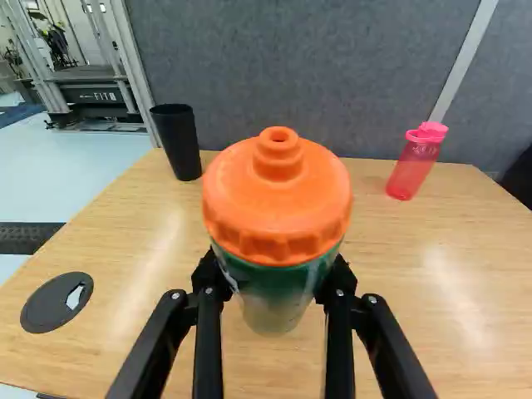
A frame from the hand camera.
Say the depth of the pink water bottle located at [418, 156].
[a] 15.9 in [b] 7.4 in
a
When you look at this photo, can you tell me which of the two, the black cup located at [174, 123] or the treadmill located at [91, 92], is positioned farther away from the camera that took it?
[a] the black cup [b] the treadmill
b
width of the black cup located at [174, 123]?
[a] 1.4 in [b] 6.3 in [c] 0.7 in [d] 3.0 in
d
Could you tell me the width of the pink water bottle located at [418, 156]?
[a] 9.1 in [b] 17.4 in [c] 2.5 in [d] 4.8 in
c
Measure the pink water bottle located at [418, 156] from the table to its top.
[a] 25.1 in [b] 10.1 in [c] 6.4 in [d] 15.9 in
c
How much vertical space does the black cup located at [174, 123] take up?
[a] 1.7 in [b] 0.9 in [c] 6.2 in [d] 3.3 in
c
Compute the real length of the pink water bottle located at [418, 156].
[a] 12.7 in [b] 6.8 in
b
